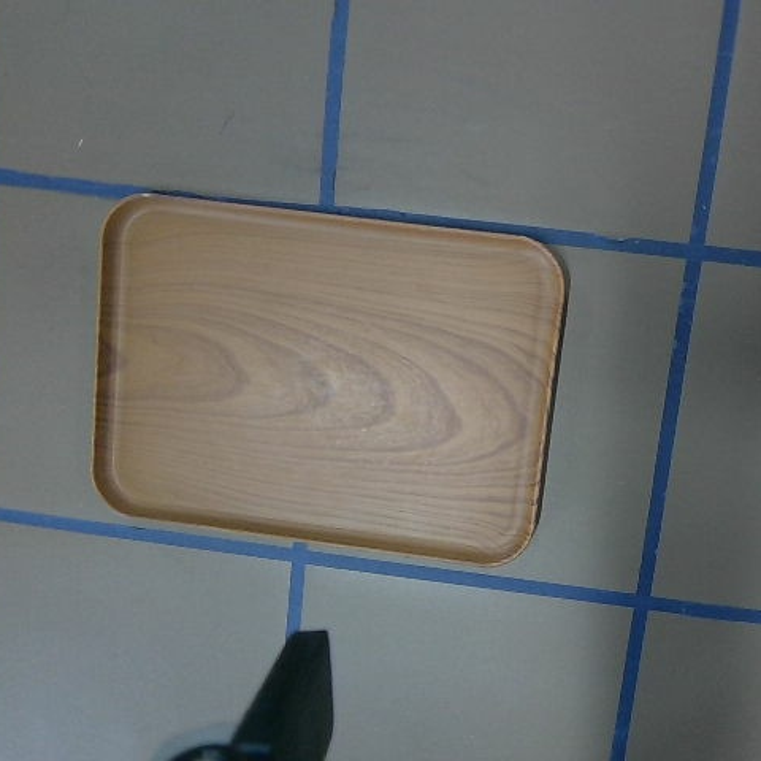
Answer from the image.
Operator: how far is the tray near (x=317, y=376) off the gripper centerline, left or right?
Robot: I'd say 13.5cm to the left.
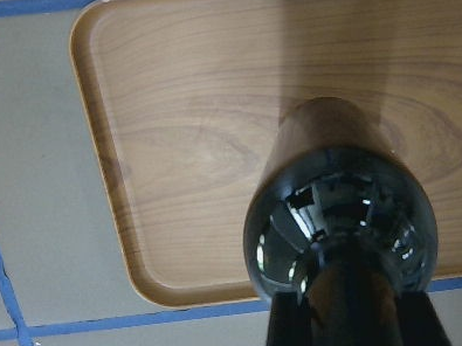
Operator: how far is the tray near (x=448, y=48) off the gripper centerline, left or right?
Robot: I'd say 7.7cm to the right.
